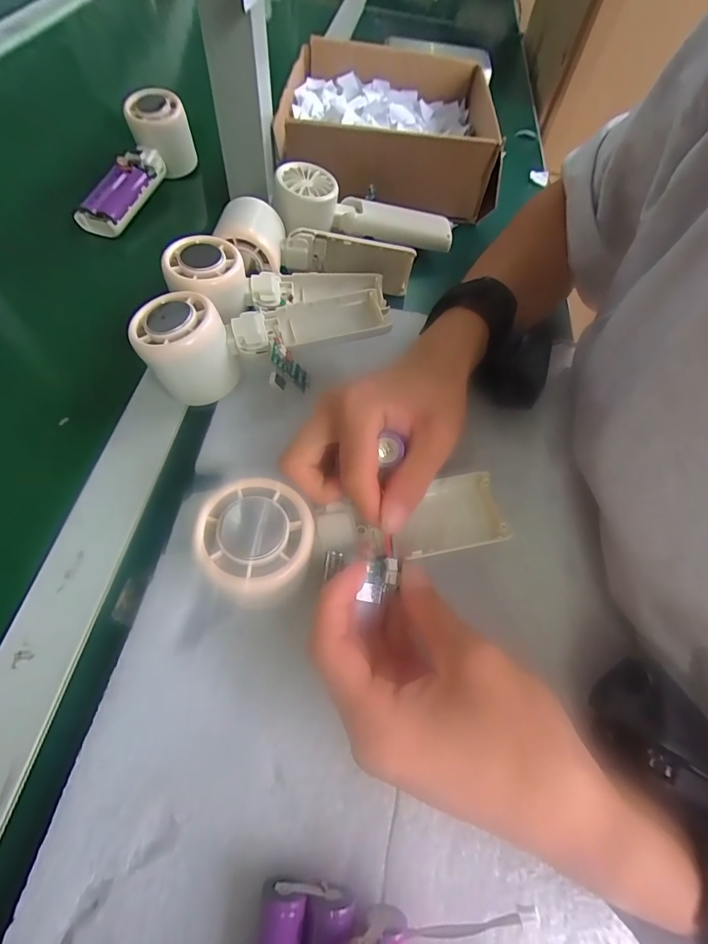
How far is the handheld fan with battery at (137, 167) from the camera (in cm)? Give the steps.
Opposite edges: (173, 92), (107, 238)
Actual size ≈ 15.8 cm
Apparent size = √((173 - 107)² + (238 - 92)²) = 160 px
Focal length ≈ 410 px
Distance = focal length × actual size / apparent size = 410 × 15.8 / 160 = 40.5 cm
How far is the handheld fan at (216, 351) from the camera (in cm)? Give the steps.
Opposite edges: (157, 379), (377, 288)
Actual size ≈ 16.3 cm
Apparent size = √((377 - 157)² + (379 - 288)²) = 238 px
Distance = focal length × actual size / apparent size = 410 × 16.3 / 238 = 28.1 cm
